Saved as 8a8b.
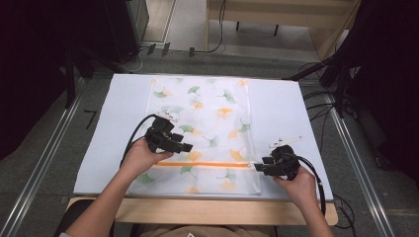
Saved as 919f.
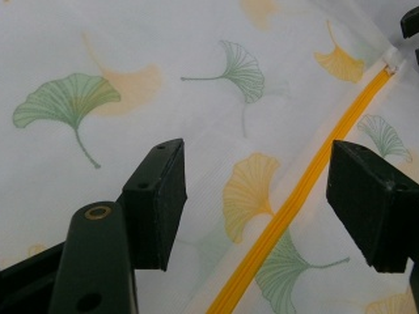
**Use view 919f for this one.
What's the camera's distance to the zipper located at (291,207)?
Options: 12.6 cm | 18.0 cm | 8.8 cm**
18.0 cm

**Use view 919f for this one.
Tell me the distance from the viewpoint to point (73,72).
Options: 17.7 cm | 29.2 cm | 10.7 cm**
17.7 cm

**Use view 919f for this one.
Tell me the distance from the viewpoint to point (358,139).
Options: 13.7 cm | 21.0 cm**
21.0 cm

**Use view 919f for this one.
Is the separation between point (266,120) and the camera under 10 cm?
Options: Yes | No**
No

